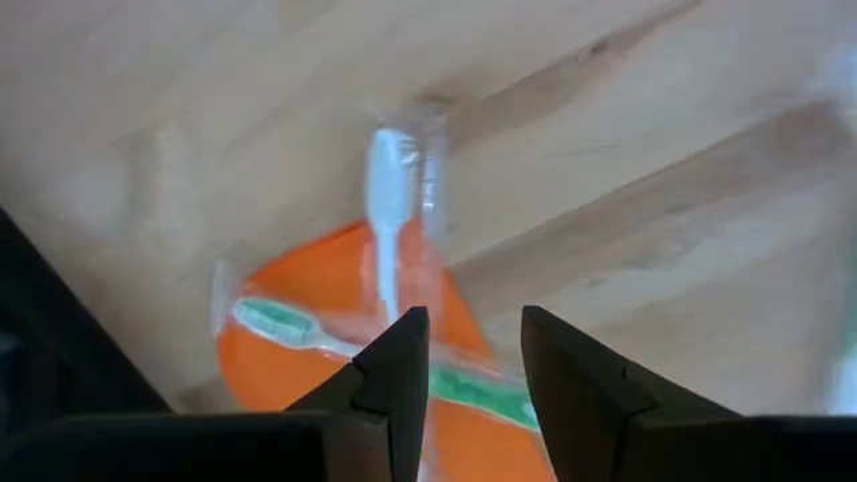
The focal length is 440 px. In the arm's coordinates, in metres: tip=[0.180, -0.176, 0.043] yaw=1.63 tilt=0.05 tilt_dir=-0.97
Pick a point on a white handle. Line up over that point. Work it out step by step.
White handle: at (390, 221)
Going straight down, the gripper lands at: (466, 247)
Gap right in the image ≈ -0.027 m
Gap up in the image ≈ 0.011 m
Image right, in the arm's axes = (cos(yaw), sin(yaw)) = (cos(1.63), sin(1.63)) = (-0.059, 0.998)
Image up, in the arm's axes = (-sin(yaw), cos(yaw)) = (-0.998, -0.059)
Move = gap right * image right + gap up * image up = -0.027 * (-0.059, 0.998) + 0.011 * (-0.998, -0.059) = (-0.009, -0.028) m
New position = tip + move = (0.180, -0.176) + (-0.009, -0.028) = (0.171, -0.204) m
Length of the move = sqrt((-0.009)^2 + (-0.028)^2) = 0.029 m
Already lined up (within 0.02 m)? 0.029 >= 0.02, so no
